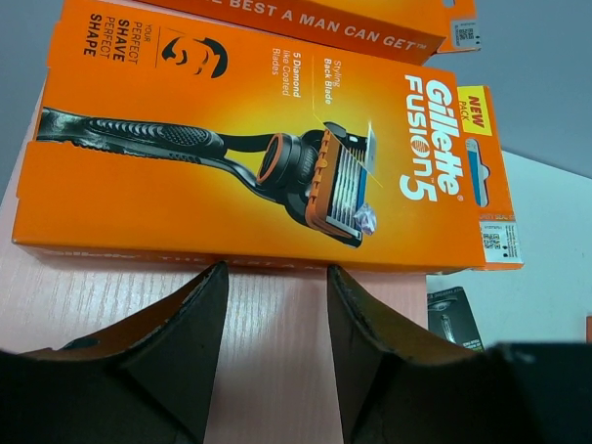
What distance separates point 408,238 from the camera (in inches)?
6.12

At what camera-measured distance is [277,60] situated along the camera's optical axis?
0.164 meters

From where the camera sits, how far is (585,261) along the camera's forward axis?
708 millimetres

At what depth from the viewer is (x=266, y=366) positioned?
0.148 metres

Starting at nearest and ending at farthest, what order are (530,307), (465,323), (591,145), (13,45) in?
(13,45) → (465,323) → (530,307) → (591,145)

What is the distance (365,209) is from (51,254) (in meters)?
0.120

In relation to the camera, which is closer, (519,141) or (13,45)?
(13,45)

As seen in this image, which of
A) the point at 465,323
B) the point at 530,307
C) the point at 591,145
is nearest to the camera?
the point at 465,323

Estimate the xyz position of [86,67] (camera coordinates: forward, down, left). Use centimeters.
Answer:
(13.8, -5.6, 7.6)

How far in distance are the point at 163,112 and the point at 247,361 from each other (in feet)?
0.324

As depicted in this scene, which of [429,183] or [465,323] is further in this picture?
[465,323]

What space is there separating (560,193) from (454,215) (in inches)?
28.88

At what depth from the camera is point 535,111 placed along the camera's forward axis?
63.3 centimetres

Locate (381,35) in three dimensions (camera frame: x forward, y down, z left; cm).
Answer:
(19.8, -9.6, -4.4)

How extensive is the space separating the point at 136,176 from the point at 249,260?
50mm

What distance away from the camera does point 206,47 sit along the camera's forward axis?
6.16 inches

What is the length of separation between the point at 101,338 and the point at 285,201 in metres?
0.083

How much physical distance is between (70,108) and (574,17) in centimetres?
57.9

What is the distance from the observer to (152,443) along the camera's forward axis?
0.239 ft

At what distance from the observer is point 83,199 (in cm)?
12.4

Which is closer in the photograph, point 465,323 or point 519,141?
point 465,323

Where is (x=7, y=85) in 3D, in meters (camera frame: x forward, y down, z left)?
(0.342, -0.123, 0.261)

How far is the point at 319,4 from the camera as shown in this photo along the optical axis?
0.597ft
